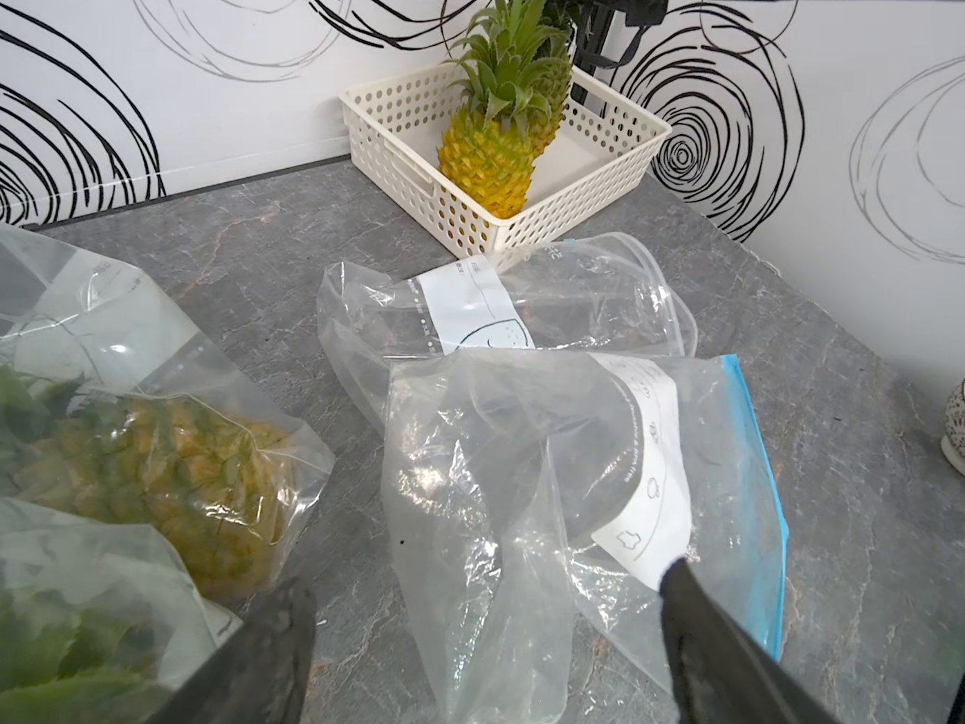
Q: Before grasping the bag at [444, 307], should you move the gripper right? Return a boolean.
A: False
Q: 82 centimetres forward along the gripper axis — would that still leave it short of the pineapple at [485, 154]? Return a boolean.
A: False
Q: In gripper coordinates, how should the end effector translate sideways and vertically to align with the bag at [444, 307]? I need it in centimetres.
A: Move 3.2 centimetres to the left and 6.6 centimetres down.
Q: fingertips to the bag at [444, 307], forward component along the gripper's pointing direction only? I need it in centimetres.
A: The bag at [444, 307] is 28.7 centimetres ahead.
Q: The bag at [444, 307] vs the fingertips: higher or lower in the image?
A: In the image, the bag at [444, 307] appears higher than the fingertips.
